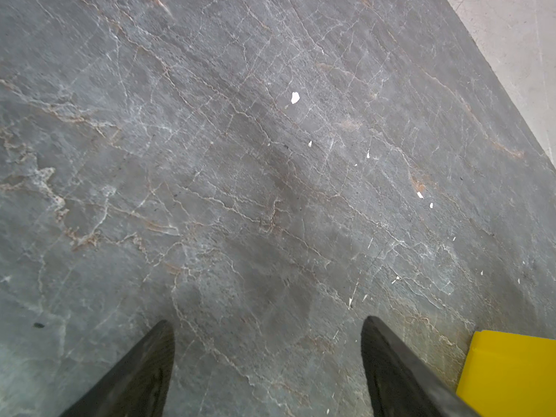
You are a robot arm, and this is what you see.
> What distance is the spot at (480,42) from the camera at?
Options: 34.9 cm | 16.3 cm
34.9 cm
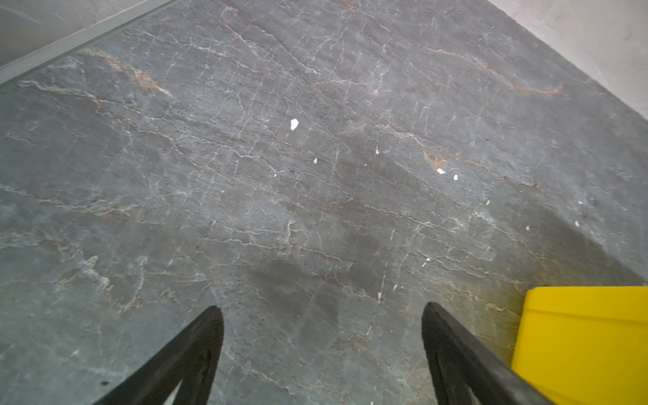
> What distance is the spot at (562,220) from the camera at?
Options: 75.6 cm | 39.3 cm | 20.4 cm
20.4 cm
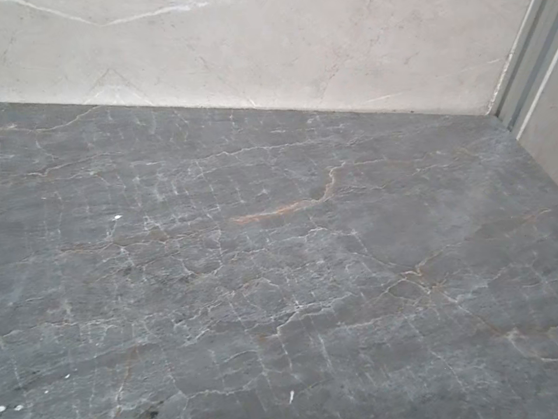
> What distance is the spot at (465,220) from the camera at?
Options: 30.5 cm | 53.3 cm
30.5 cm
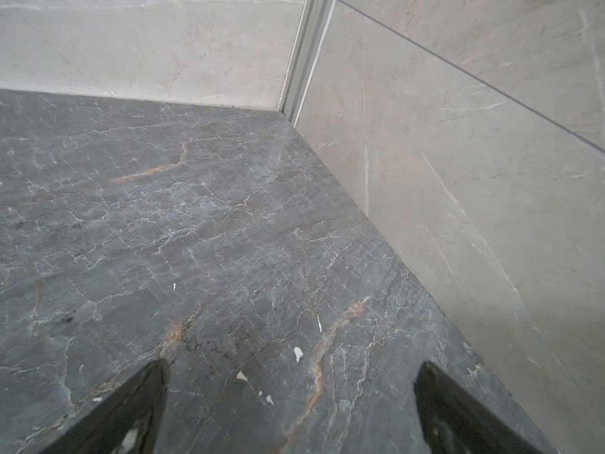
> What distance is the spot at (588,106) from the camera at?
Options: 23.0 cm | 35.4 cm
23.0 cm
